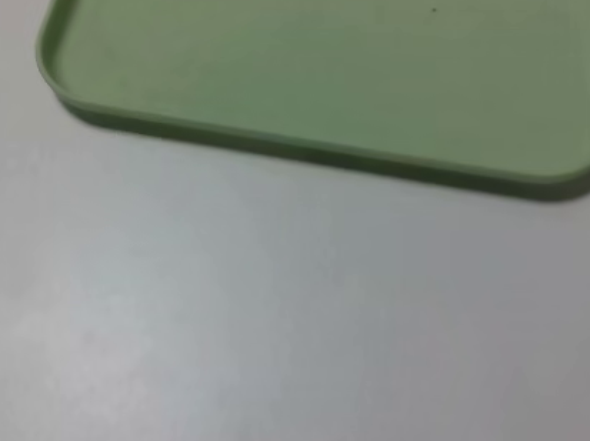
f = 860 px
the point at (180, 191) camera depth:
38 cm
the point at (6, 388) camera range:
34 cm
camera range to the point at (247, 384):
34 cm
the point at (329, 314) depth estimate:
35 cm
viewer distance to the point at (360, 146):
38 cm
